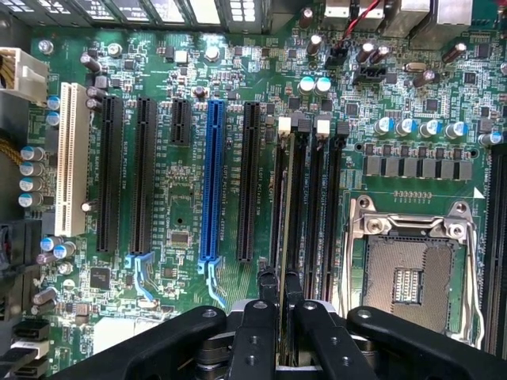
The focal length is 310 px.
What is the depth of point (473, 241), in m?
0.178
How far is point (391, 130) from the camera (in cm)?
18.0
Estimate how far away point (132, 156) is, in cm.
18.5
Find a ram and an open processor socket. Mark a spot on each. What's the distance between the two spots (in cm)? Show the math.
Ram: at (285, 207), depth ≈ 17.7 cm
Open processor socket: at (412, 273), depth ≈ 18.0 cm
Offset in the image plane ≈ 8.4 cm
Depth offset = 18.0 − 17.7 = 0.3 cm
Total distance = √(offset in the image plane² + depth offset²) = √(8.4² + 0.3²) = 8.4 cm
